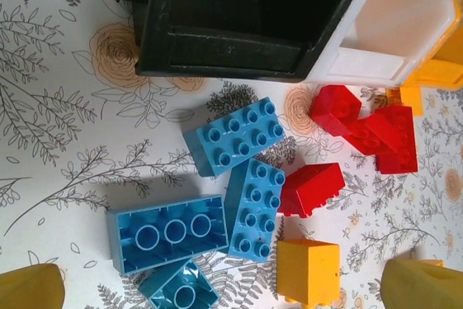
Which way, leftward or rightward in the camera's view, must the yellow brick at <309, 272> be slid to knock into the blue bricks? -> leftward
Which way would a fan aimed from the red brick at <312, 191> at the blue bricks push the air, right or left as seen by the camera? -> left
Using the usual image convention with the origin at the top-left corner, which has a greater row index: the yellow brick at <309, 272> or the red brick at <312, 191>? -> the yellow brick
